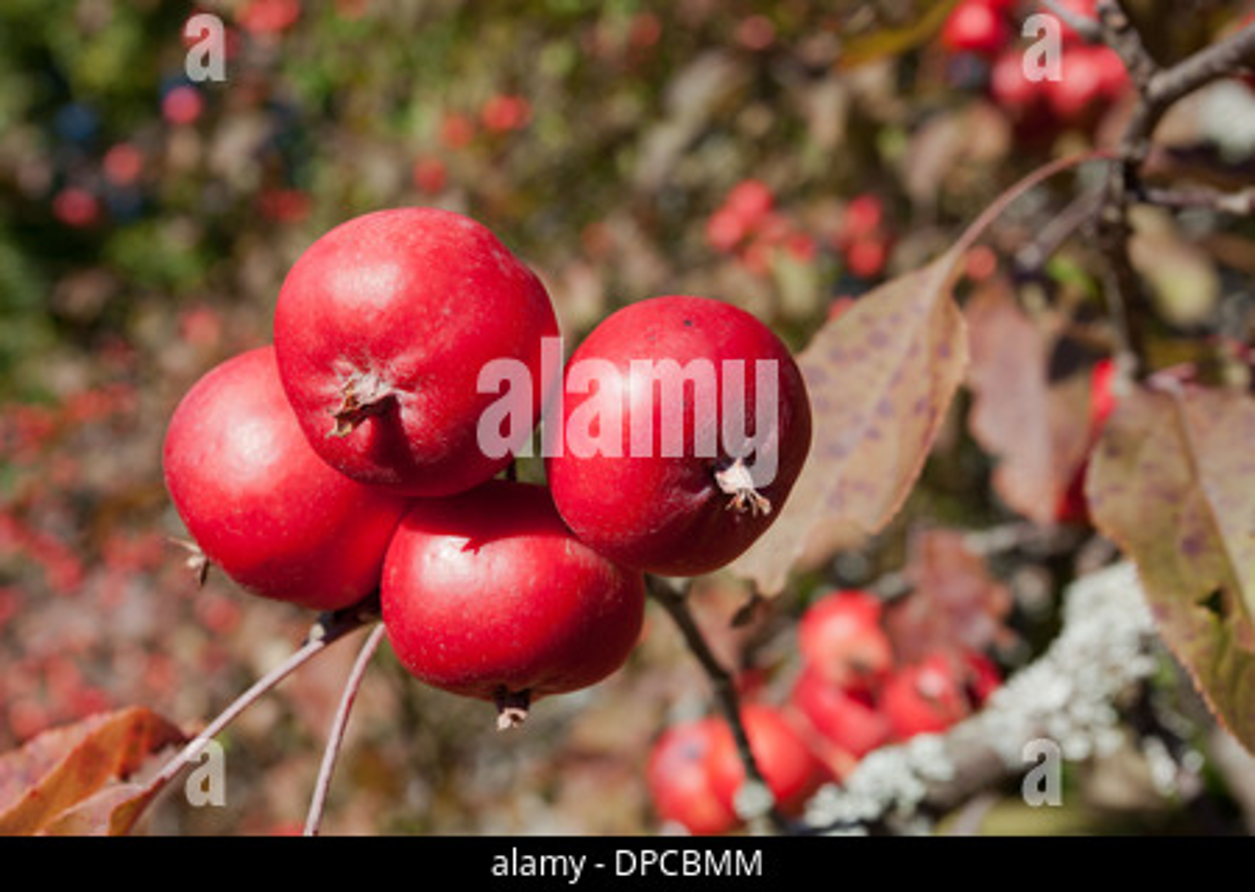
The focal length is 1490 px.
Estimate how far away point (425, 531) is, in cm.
16.5
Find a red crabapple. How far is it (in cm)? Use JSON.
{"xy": [405, 347], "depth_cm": 15.5}
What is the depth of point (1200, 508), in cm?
20.2
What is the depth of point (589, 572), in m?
0.164
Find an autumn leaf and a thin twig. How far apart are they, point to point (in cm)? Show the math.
Autumn leaf: pixel (877, 405), depth ≈ 20.2 cm
Thin twig: pixel (718, 687), depth ≈ 20.4 cm
Difference in the image plane ≈ 4.4 cm
Depth difference = 20.4 - 20.2 = 0.2 cm
Straight-line distance = √(difference in the image plane² + depth difference²) = √(4.4² + 0.2²) = 4.4 cm
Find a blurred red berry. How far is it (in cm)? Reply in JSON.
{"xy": [687, 779], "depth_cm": 28.9}
